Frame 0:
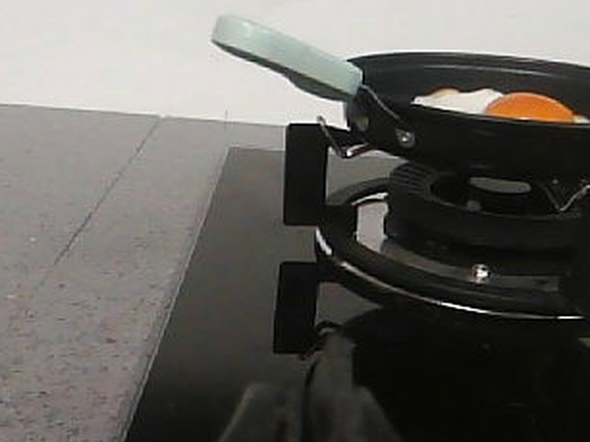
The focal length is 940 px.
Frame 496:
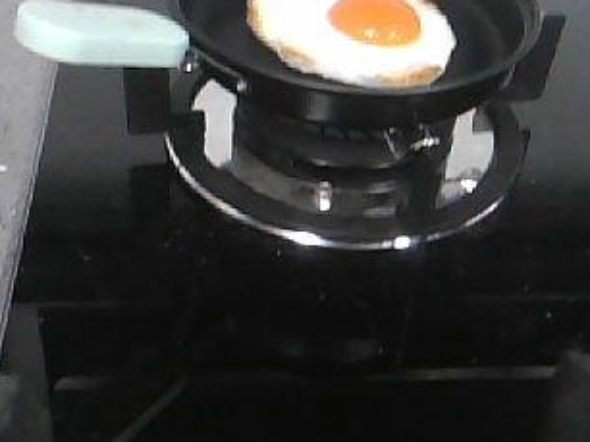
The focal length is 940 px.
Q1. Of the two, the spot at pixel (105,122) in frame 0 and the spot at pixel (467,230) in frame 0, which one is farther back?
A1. the spot at pixel (105,122) in frame 0

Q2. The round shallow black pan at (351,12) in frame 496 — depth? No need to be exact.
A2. 42 centimeters

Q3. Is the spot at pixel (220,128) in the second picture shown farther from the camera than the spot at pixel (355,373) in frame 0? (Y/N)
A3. Y

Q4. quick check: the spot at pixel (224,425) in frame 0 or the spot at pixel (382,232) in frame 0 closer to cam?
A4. the spot at pixel (224,425) in frame 0

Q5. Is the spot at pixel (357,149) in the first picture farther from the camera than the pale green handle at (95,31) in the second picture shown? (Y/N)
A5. Y

